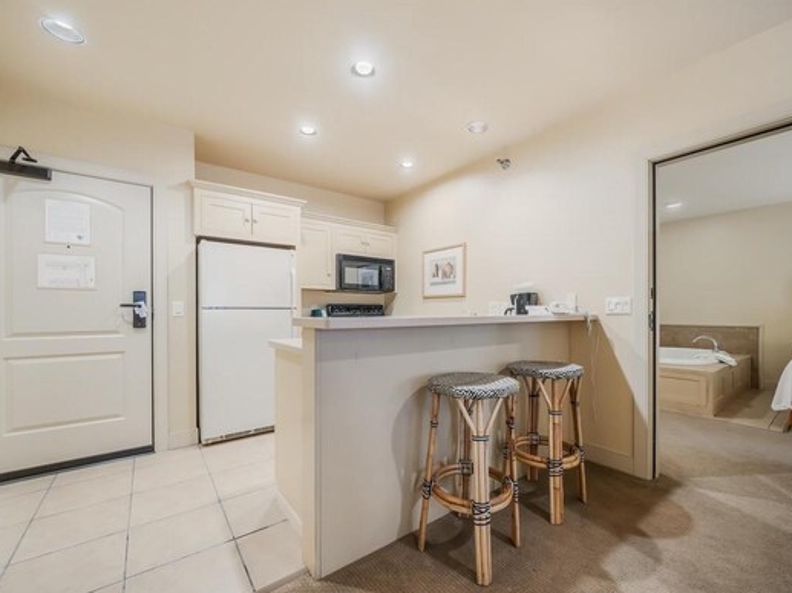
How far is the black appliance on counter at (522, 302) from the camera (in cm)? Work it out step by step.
Edge pixels: (509, 302), (538, 302)
Actual size ≈ 23.0 cm
Size in pixels = 538 − 509 = 29 px
Focal length ≈ 370 px
Depth = focal length × actual size / size in pixels = 370 × 23.0 / 29 = 293.4 cm
